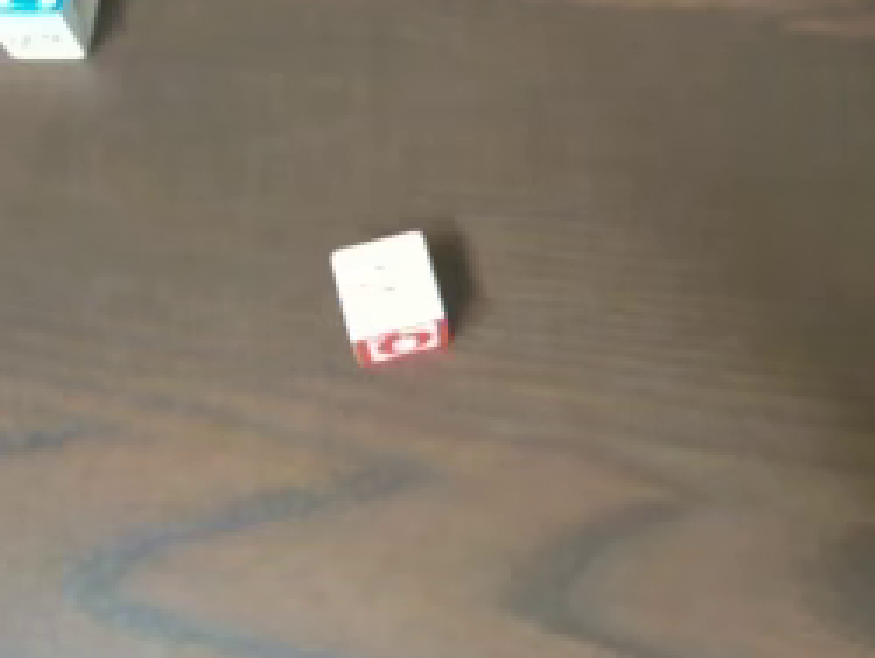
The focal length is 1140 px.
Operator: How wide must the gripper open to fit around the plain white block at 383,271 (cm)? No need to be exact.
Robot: about 3 cm
